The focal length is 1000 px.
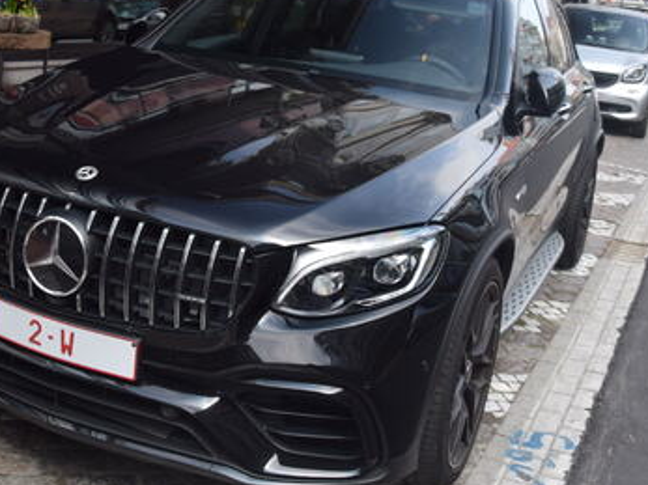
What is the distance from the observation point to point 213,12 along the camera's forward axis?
437 centimetres

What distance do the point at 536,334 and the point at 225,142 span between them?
8.46 ft

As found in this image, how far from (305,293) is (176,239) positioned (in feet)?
1.21

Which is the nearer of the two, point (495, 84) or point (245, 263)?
point (245, 263)

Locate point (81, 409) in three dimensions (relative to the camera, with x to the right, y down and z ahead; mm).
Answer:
(-681, 468, 2807)

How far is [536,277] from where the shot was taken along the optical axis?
493 centimetres

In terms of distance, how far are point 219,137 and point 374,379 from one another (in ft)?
2.97

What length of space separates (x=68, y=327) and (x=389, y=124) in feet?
4.24

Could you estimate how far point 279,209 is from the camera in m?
2.66

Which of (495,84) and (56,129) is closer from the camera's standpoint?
(56,129)

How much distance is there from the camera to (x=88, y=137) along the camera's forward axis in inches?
118

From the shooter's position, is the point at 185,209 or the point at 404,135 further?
the point at 404,135

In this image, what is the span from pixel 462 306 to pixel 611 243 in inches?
182

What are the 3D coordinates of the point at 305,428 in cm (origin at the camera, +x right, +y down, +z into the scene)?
(-5, 50, 271)

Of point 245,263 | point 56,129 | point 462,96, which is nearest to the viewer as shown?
point 245,263

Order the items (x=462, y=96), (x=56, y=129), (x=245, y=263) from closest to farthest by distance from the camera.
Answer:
(x=245, y=263) → (x=56, y=129) → (x=462, y=96)

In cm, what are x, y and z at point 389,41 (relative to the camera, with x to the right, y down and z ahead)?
(27, -82, 407)

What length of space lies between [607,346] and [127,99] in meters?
2.85

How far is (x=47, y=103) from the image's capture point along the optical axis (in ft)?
11.0

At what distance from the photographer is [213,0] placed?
4.45 metres

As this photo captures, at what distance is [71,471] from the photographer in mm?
3135

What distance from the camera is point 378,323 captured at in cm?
267

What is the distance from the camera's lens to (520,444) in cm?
380
